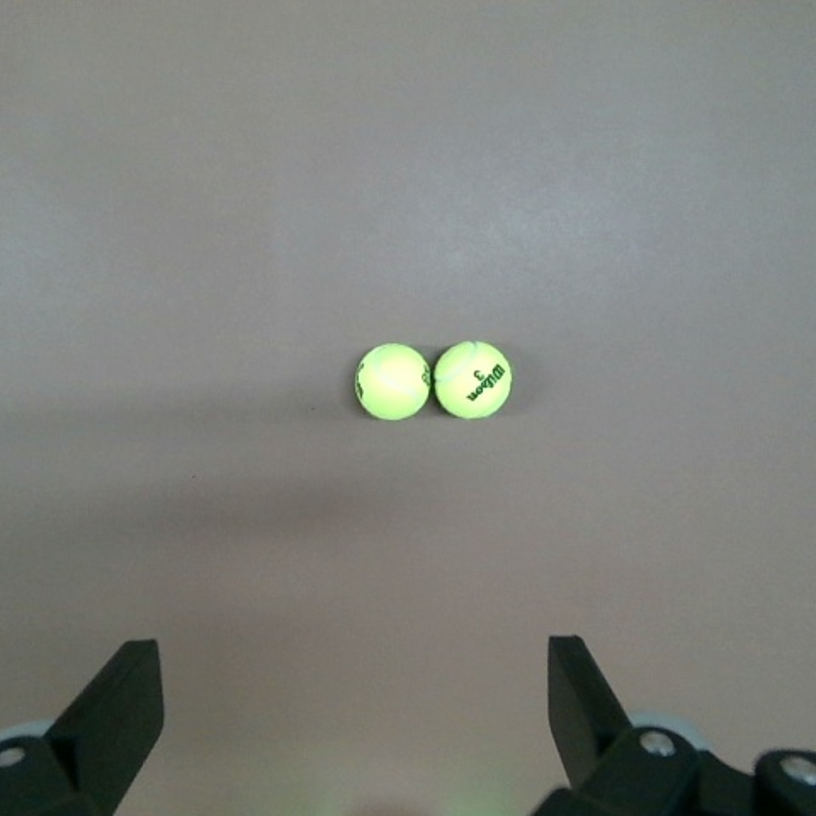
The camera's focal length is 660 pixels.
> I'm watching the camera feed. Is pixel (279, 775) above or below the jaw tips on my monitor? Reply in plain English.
Pixel (279, 775) appears below the jaw tips in the image.
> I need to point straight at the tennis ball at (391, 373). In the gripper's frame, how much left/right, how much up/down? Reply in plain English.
It's 0.9 centimeters right and 4.5 centimeters up in the gripper's frame.
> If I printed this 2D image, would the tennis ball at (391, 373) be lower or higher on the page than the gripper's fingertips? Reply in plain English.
The tennis ball at (391, 373) is higher in the 2D image.
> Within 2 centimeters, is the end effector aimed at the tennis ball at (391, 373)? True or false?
False.
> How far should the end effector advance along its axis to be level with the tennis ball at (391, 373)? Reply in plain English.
I'd say 40.7 centimeters.
